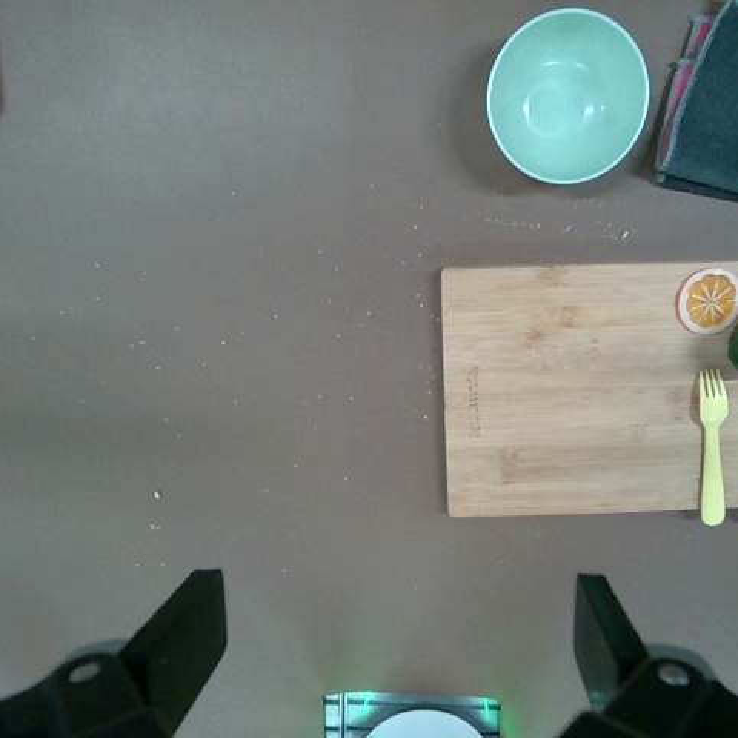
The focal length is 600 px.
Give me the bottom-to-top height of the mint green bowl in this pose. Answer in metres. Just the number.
0.044
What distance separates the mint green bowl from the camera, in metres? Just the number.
0.479
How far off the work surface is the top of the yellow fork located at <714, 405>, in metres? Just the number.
0.028
